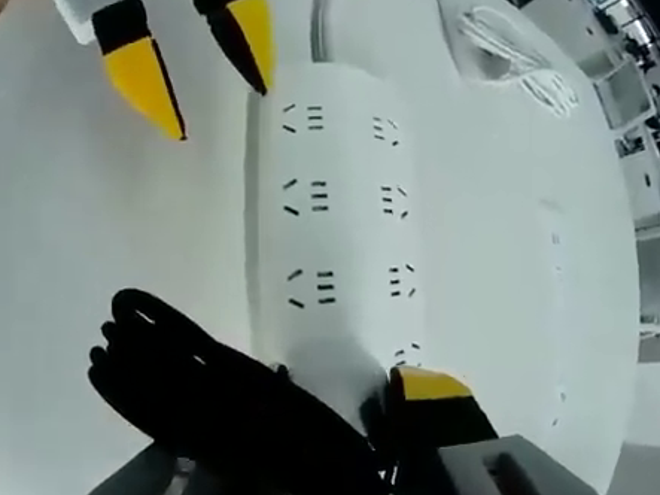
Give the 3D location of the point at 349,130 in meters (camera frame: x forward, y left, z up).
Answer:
(0.176, -0.011, 0.068)

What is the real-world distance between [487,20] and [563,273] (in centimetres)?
32.1

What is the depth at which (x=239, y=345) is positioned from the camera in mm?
163

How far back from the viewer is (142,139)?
0.15 m

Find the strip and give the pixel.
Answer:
[337, 221]

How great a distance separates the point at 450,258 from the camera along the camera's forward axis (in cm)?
22.6

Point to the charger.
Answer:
(225, 406)

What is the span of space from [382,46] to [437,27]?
0.10 m

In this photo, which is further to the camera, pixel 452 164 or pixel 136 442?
pixel 452 164

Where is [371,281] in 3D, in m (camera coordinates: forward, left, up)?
(0.168, -0.022, -0.018)

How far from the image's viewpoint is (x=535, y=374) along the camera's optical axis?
258 millimetres

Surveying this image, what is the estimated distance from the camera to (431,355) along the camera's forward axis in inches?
8.21

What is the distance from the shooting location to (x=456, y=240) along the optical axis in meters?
0.23

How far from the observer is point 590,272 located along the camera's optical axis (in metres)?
0.34

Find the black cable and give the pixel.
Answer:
(195, 406)

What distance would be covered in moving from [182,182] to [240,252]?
0.05 meters

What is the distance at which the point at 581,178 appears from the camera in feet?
1.21

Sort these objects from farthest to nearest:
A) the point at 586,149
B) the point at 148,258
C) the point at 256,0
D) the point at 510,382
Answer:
the point at 586,149 → the point at 510,382 → the point at 148,258 → the point at 256,0

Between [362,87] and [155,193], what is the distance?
0.14 m
